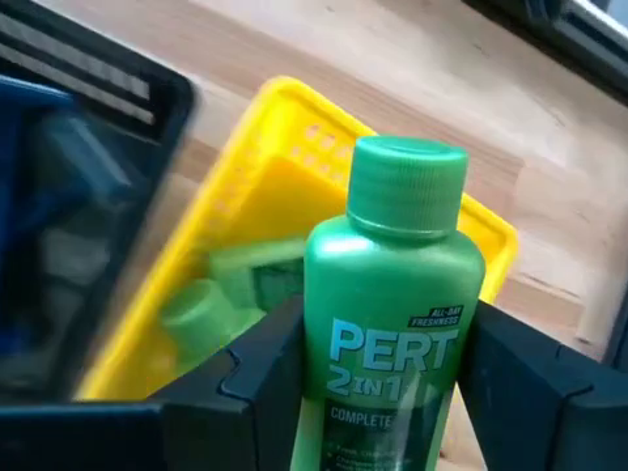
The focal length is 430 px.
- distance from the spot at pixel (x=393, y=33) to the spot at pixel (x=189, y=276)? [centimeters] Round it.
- about 15 centimeters
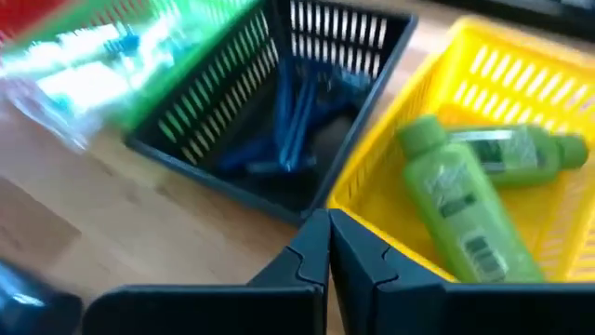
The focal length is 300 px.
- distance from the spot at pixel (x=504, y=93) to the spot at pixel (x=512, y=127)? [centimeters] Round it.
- about 3 centimeters
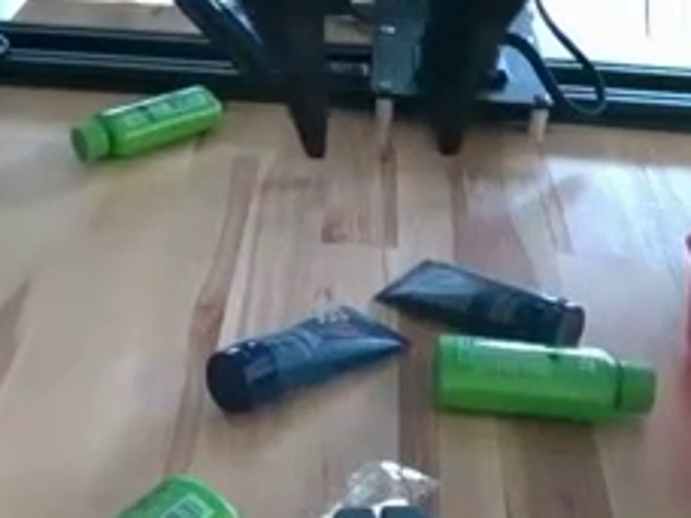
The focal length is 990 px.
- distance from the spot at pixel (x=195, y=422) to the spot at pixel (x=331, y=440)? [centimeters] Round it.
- about 6 centimeters
